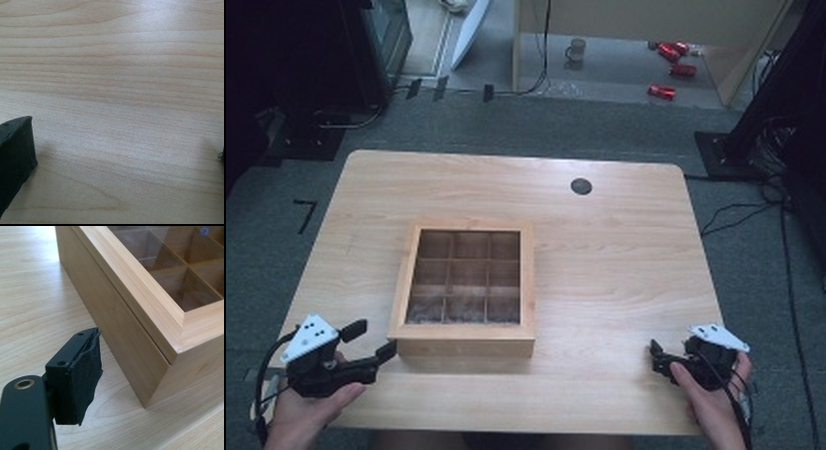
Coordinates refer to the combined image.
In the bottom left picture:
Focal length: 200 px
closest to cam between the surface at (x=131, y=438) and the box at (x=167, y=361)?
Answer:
That would be the box at (x=167, y=361).
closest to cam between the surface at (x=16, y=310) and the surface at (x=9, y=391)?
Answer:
That would be the surface at (x=9, y=391).
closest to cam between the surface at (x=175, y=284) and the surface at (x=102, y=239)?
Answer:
That would be the surface at (x=102, y=239).
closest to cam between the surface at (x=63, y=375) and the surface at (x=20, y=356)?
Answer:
That would be the surface at (x=63, y=375).
